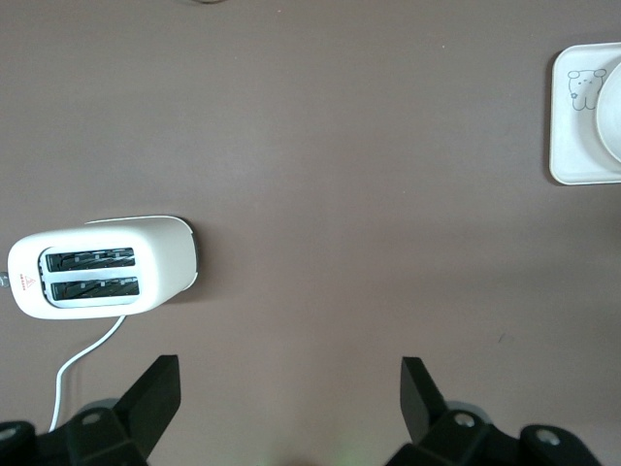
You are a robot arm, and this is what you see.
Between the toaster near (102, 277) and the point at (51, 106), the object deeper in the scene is the point at (51, 106).
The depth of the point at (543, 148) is 0.63 meters.
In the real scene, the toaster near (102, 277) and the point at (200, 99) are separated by 0.33 meters, point to point.
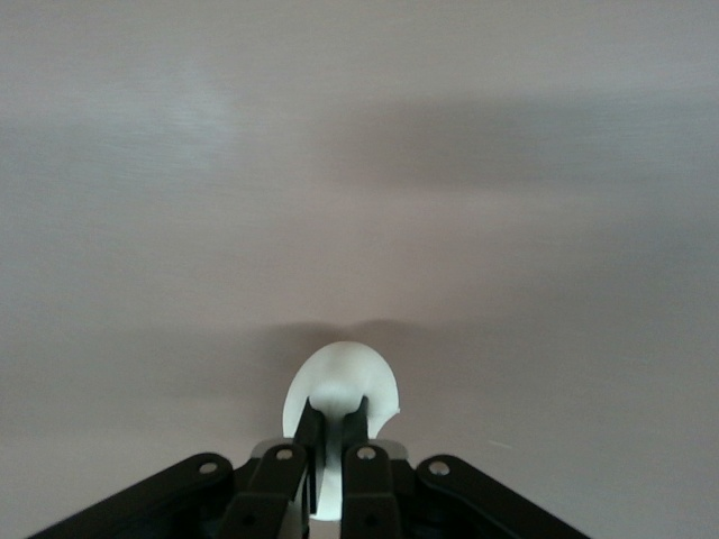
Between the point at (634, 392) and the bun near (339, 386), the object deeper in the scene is the point at (634, 392).
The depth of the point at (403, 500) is 0.10 meters.
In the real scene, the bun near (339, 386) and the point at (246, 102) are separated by 0.11 meters, point to point.
